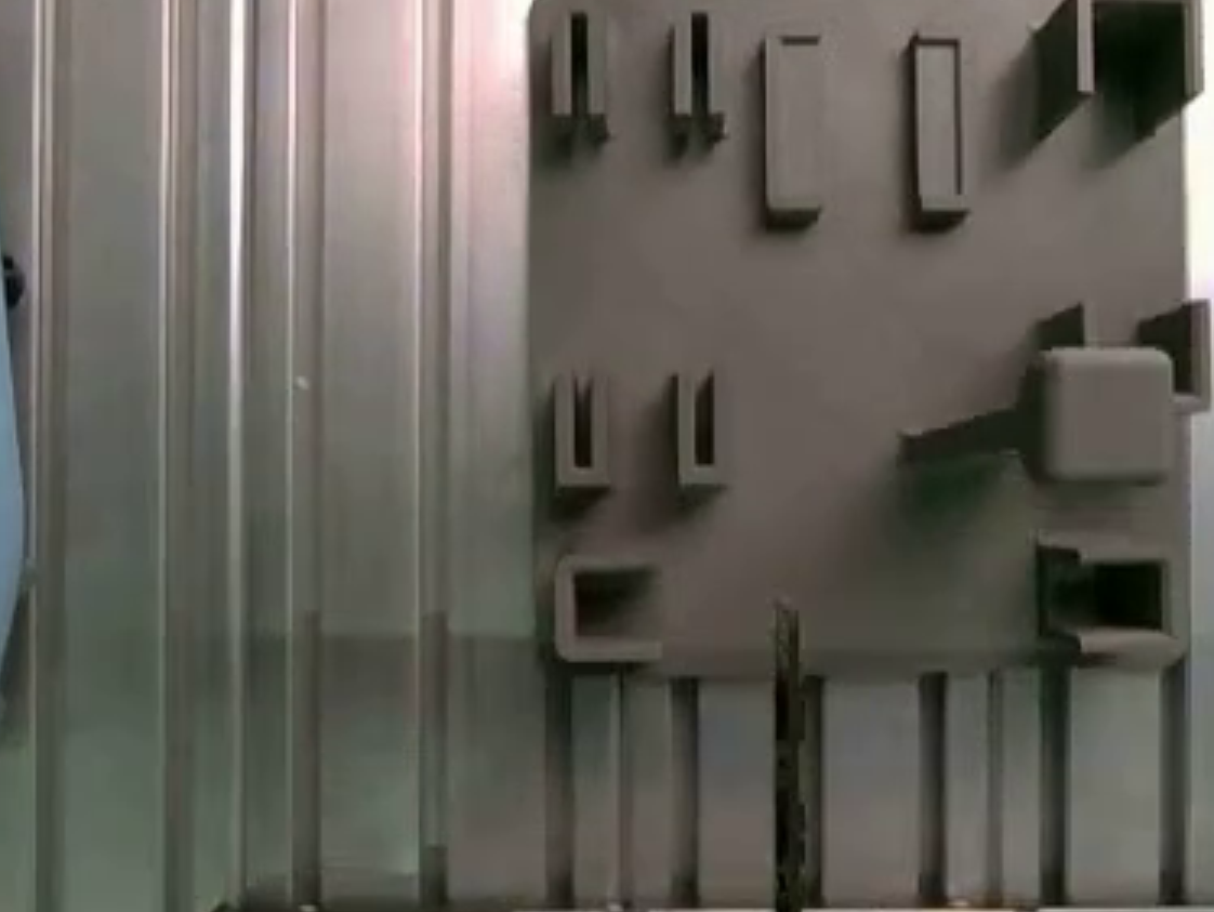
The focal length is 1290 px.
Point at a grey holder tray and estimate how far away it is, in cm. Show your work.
Location: (868, 335)
Edge pixels: (530, 332), (1205, 332)
Size in pixels = 1205 − 530 = 675 px
Real size ≈ 20.2 cm
Depth = focal length × real size / size in pixels = 1290 × 20.2 / 675 = 38.6 cm
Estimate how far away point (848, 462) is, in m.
0.405
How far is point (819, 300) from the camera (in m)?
0.405
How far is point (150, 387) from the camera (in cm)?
40.1
